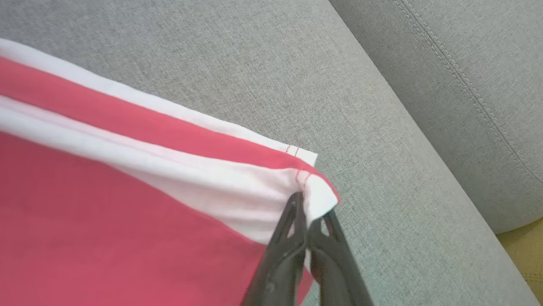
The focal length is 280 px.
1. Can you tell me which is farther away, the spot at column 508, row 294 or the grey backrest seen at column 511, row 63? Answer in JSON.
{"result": "grey backrest seen at column 511, row 63"}
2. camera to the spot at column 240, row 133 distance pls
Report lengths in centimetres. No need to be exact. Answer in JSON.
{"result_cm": 16}
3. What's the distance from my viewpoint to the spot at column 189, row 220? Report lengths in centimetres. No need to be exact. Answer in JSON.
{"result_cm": 14}
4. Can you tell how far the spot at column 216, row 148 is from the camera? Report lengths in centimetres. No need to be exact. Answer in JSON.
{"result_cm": 14}
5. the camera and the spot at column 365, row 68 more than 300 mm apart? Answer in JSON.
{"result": false}
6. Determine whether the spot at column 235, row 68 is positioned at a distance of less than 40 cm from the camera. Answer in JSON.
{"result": true}
